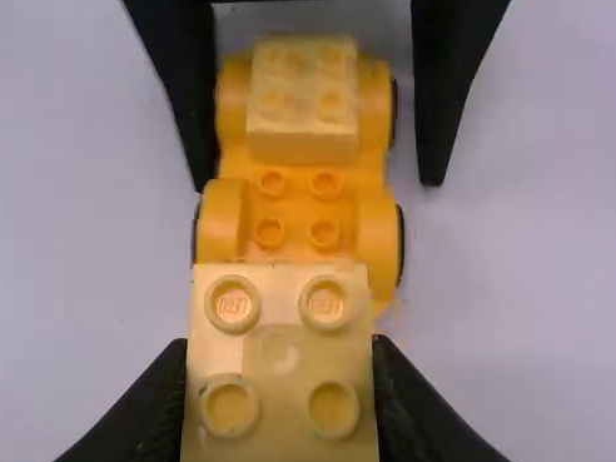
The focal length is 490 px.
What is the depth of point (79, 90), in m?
0.20
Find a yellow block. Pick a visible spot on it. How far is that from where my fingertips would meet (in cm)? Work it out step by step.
Where the fingertips would meet: at (279, 364), depth ≈ 9.5 cm
Yellow block: at (281, 385), depth ≈ 8.1 cm
Forward = object depth - fingertip depth = 8.1 - 9.5 = -1.4 cm
Right of the fingertips ≈ 0.0 cm
Down from the fingertips ≈ -0.2 cm
Total distance = √(forward² + right² + down²) = √((-1.4)² + 0.0² + (-0.2)²) = 1.4 cm
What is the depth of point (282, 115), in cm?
14.1
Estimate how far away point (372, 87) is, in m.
0.15
